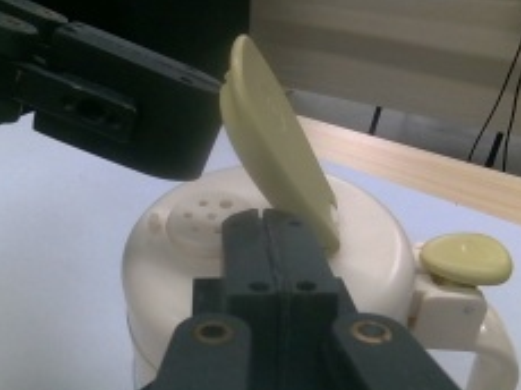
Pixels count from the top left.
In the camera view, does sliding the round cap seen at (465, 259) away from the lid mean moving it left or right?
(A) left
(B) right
B
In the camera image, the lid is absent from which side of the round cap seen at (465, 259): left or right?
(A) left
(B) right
B
